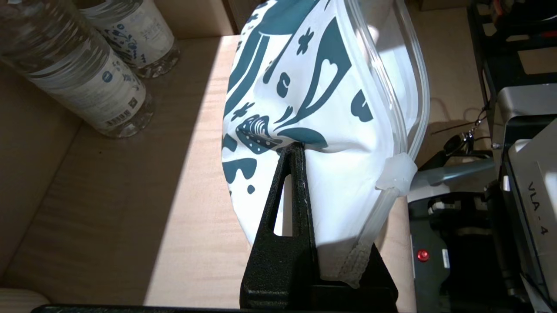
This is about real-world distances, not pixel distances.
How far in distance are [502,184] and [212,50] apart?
0.441 m

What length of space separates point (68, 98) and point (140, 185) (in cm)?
9.9

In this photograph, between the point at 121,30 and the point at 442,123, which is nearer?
the point at 121,30

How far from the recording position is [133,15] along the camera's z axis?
0.923 ft

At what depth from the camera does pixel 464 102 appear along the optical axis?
1088 millimetres

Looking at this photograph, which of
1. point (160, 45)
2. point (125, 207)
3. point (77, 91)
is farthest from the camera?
point (160, 45)

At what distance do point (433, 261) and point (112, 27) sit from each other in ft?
2.452

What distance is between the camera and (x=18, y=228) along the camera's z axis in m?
0.271

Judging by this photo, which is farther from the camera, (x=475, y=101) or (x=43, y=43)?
(x=475, y=101)

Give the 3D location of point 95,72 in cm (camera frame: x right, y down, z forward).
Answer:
(-16.0, -7.6, 24.1)

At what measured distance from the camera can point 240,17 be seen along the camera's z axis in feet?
1.174

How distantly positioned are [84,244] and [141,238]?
5.9cm

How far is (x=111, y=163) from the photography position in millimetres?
300

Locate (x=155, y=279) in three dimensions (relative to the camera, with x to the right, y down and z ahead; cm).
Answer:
(-10.5, 10.0, 23.4)

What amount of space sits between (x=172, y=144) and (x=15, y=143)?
144mm

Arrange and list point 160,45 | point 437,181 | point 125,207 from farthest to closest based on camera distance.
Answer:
point 437,181 > point 160,45 > point 125,207

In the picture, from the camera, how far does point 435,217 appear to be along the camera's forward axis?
0.775 metres

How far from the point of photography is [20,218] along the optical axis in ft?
0.894

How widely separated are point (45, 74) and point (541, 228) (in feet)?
1.704

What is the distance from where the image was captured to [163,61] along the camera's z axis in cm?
33.4

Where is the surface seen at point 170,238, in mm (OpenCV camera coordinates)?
(-97, 69, 248)

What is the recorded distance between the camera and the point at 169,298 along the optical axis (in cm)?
22.5

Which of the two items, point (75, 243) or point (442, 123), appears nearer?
point (75, 243)
